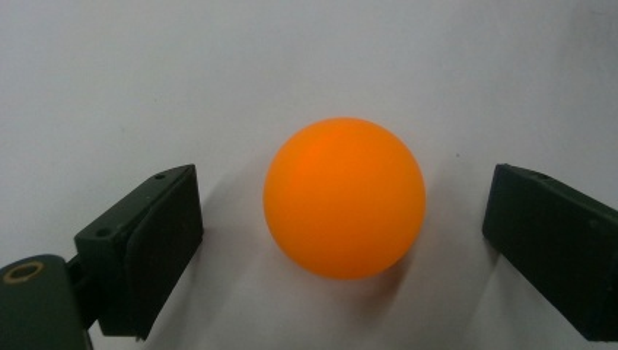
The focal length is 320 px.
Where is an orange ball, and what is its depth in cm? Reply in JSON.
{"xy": [344, 188], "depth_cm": 6.5}
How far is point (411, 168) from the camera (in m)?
0.070
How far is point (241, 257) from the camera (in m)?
0.094
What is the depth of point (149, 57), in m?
0.129
